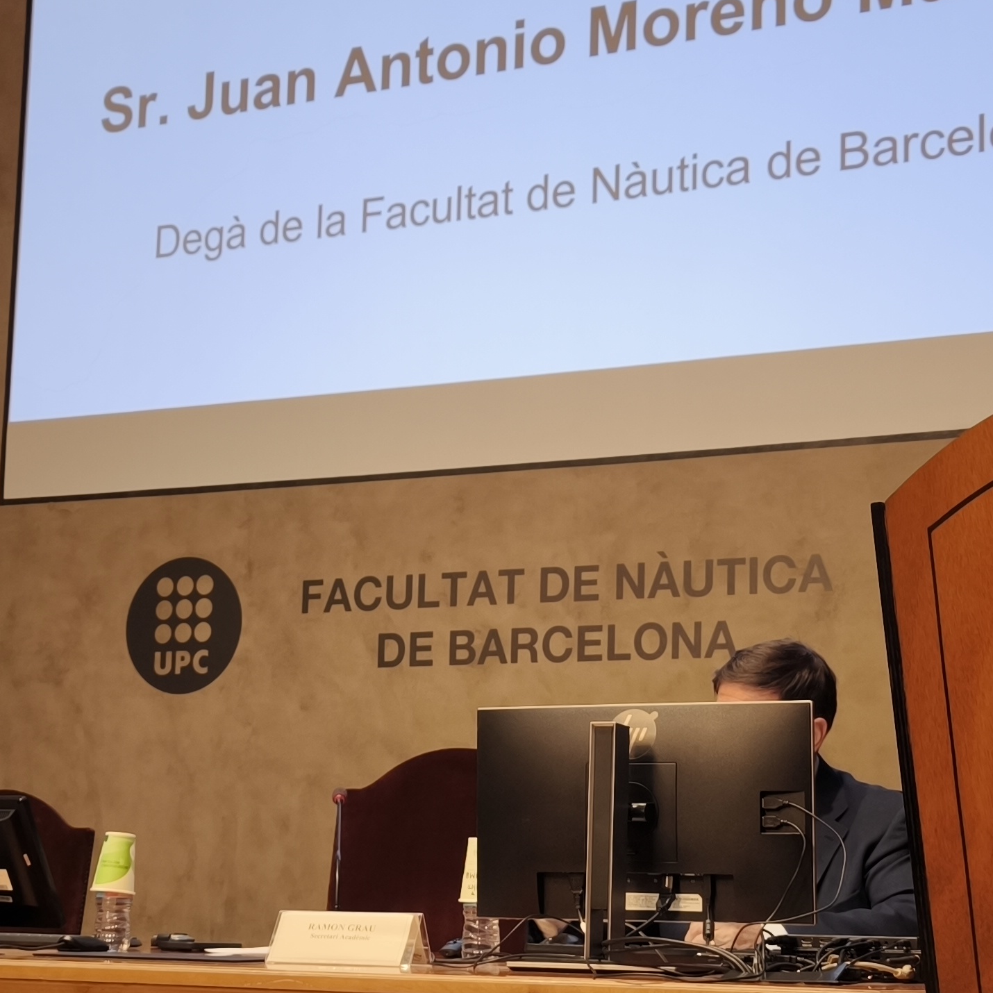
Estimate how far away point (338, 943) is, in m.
2.549
